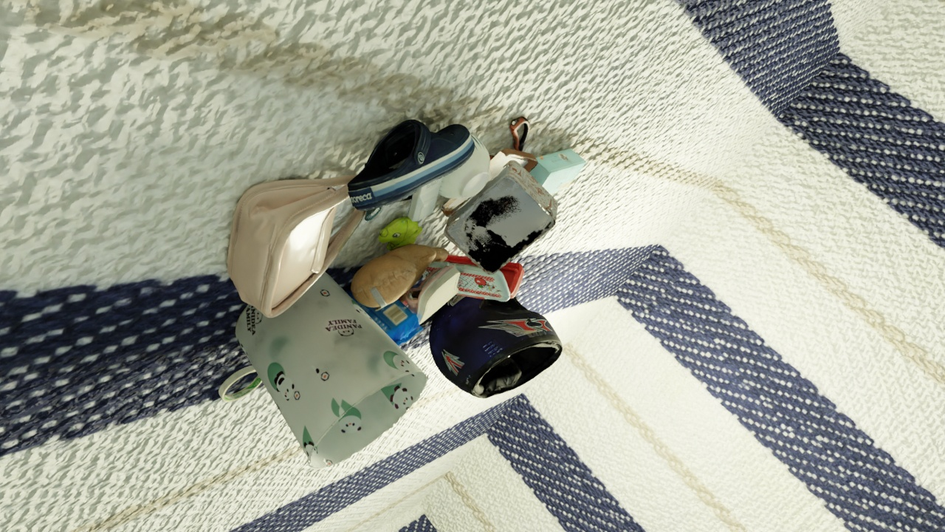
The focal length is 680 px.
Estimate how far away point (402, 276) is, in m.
1.149
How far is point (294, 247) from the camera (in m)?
0.919
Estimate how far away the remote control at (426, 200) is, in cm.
111.4
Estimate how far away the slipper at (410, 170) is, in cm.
97.0
